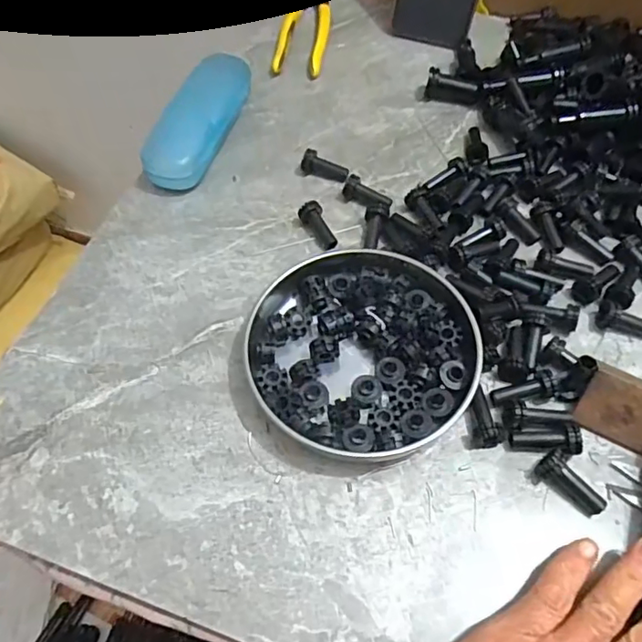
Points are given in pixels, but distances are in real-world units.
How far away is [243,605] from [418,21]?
1.767ft

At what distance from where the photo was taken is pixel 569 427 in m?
0.311

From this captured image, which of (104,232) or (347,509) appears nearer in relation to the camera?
(347,509)

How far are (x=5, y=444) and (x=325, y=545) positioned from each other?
0.199 meters

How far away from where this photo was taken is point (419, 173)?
1.471ft

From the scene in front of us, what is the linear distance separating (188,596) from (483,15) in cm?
60.2

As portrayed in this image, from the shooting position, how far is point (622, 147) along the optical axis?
0.442 meters

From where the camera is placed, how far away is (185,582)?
0.285 metres

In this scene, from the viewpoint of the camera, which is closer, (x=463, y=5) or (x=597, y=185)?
(x=597, y=185)

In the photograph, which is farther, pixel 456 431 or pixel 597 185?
pixel 597 185

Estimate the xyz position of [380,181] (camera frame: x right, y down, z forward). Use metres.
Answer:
(0.048, -0.113, 0.443)

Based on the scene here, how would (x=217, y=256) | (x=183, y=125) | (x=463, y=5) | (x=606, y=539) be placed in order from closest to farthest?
(x=606, y=539), (x=217, y=256), (x=183, y=125), (x=463, y=5)

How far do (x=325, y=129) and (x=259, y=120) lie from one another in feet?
0.203

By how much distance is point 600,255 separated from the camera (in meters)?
0.388

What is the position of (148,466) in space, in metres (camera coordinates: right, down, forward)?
(-0.100, 0.085, 0.318)

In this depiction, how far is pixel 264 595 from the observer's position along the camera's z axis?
0.282 metres

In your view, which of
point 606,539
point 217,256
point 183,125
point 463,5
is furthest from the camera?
point 463,5

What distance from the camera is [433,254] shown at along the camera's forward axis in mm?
382

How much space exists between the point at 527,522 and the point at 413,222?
0.730 feet

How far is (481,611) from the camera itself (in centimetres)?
27.8

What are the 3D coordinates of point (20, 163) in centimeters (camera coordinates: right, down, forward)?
(-57.2, -30.0, 104.3)

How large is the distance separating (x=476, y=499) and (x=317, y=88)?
387 mm

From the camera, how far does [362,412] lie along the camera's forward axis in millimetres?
322
